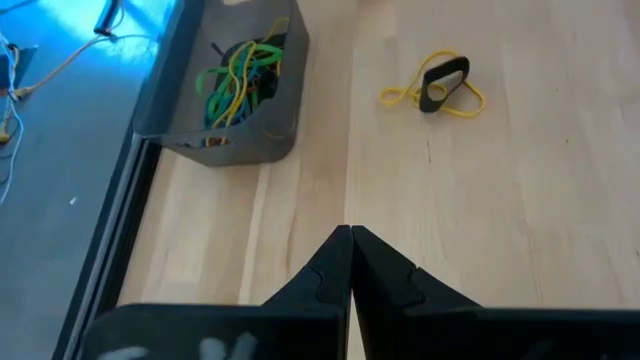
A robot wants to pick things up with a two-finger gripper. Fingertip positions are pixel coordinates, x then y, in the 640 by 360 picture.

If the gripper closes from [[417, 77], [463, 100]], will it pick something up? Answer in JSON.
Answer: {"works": true}

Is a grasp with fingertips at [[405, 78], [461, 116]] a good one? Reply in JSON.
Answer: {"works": true}

